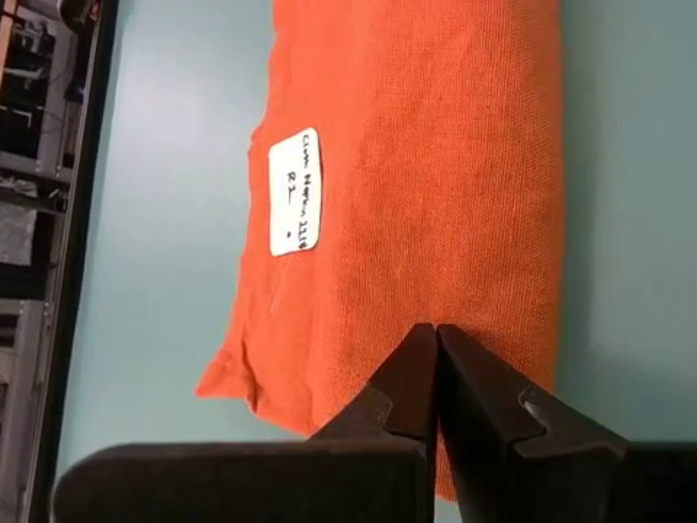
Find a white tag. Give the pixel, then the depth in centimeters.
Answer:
(294, 192), 18.8 centimeters

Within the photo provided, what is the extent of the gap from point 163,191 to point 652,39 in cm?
30.0

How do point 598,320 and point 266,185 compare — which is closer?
point 598,320

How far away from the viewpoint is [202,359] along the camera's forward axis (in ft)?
0.823

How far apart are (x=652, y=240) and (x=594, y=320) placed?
0.81 inches

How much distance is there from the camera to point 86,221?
49.2 cm

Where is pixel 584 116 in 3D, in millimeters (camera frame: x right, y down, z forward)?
(55, -34, 105)

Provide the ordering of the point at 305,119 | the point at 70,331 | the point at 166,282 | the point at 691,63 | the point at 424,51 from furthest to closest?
the point at 70,331, the point at 166,282, the point at 305,119, the point at 424,51, the point at 691,63

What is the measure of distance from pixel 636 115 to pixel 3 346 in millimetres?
3373

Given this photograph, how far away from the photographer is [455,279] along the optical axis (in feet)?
0.375

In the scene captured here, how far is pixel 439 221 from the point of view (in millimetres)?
119

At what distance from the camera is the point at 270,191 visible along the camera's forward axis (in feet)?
0.675

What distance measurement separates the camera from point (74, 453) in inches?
17.05

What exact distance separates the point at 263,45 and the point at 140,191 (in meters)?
0.184

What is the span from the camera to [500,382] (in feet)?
0.240

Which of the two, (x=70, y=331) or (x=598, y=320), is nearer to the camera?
(x=598, y=320)

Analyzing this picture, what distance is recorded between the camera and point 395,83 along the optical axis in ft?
0.433

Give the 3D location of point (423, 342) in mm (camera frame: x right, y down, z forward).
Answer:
(15, 16, 93)
